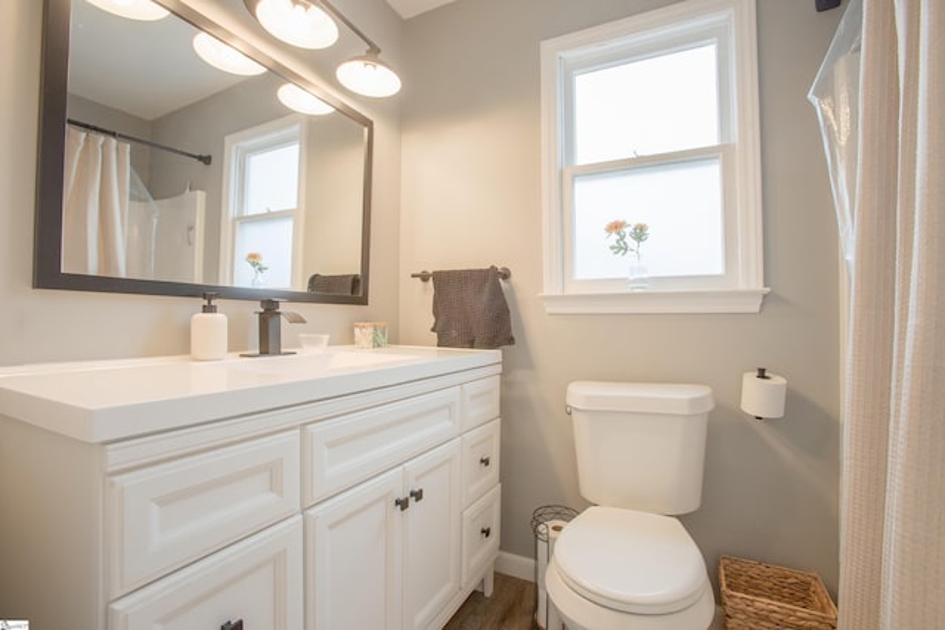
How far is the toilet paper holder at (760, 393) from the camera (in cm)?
122.8
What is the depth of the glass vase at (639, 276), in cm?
156.0
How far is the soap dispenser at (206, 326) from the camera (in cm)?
108.8
